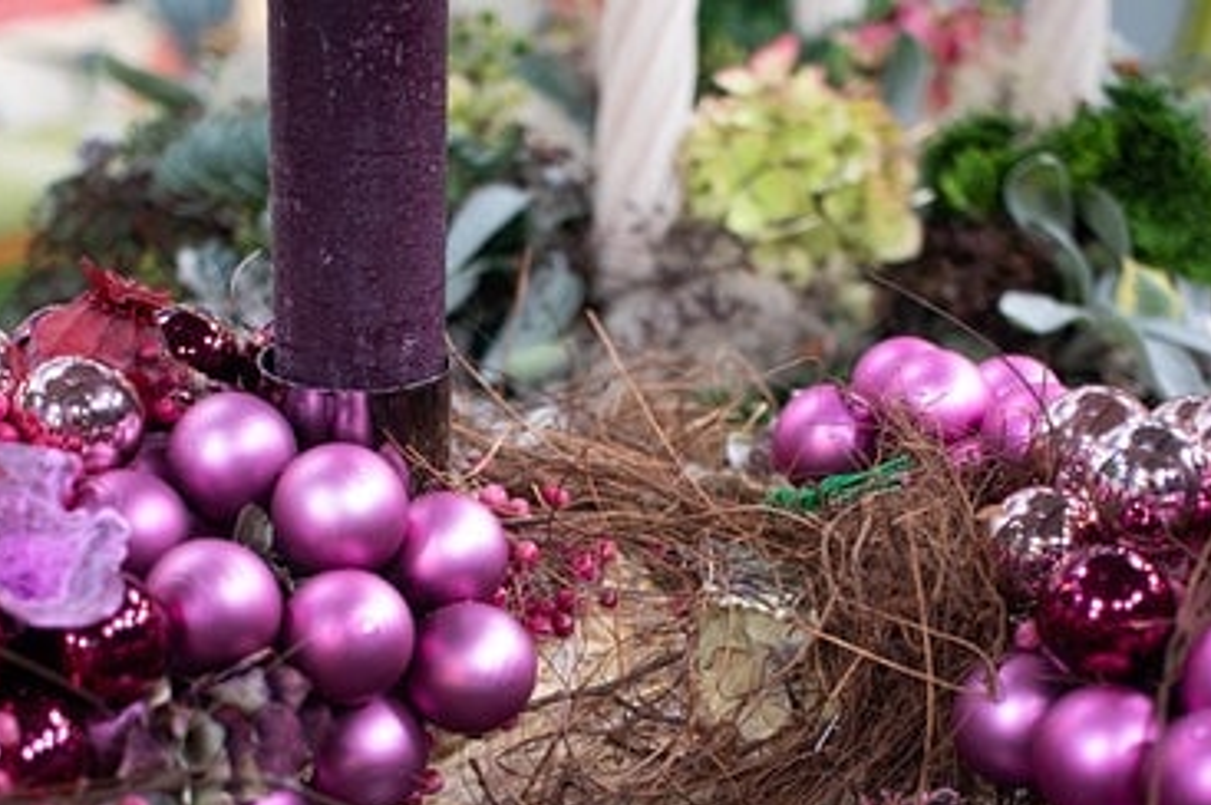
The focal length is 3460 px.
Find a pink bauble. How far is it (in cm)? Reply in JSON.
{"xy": [1107, 611], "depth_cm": 67.1}
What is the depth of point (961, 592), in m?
0.74
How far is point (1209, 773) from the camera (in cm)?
63.0
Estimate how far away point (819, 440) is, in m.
0.82
